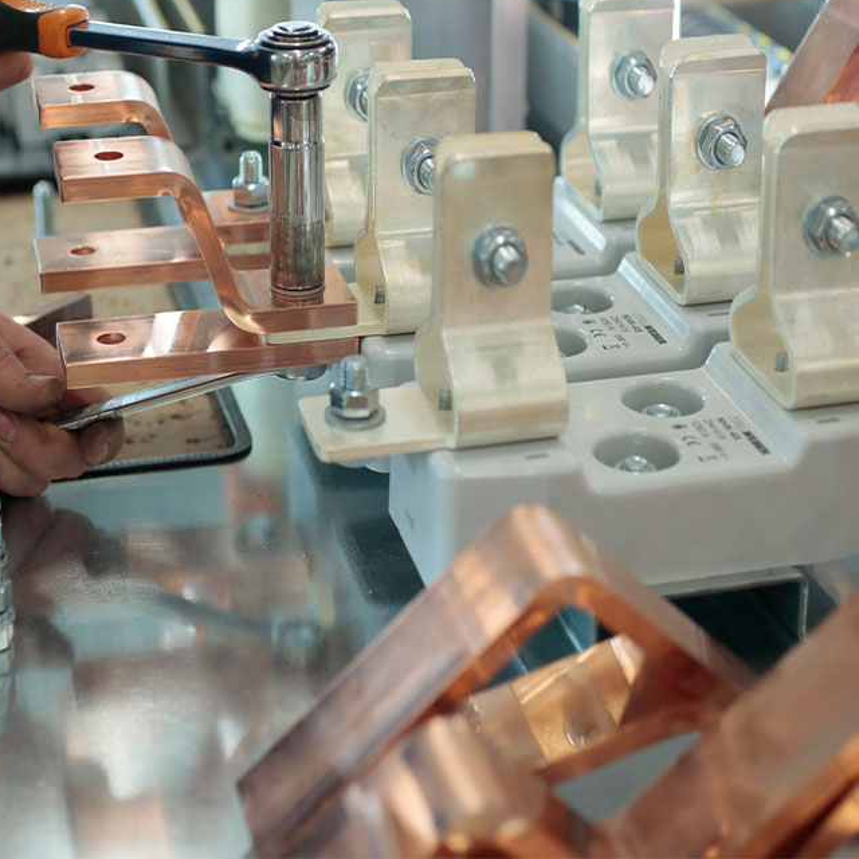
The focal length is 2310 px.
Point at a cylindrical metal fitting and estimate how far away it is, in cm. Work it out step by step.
Position in the image: (295, 196)
Opposite edges: (295, 99), (298, 293)
Size in pixels = √((298 − 295)² + (293 − 99)²) = 194 px
True size ≈ 7.4 cm
Distance from the camera = focal length × true size ÷ size in pixels = 2310 × 7.4 ÷ 194 = 88.1 cm
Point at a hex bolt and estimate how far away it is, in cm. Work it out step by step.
Position in the image: (355, 397)
Opposite edges: (352, 355), (356, 430)
Size in pixels = √((356 − 352)² + (430 − 355)²) = 75 px
True size ≈ 2.7 cm
Distance from the camera = focal length × true size ÷ size in pixels = 2310 × 2.7 ÷ 75 = 83.2 cm
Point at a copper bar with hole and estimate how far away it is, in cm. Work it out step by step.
Position in the image: (179, 183)
Opposite edges: (58, 142), (345, 325)
Size in pixels = √((345 − 58)² + (325 − 142)²) = 340 px
True size ≈ 13.4 cm
Distance from the camera = focal length × true size ÷ size in pixels = 2310 × 13.4 ÷ 340 = 91.0 cm
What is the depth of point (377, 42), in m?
0.99
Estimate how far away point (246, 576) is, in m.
0.87
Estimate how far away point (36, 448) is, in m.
0.92
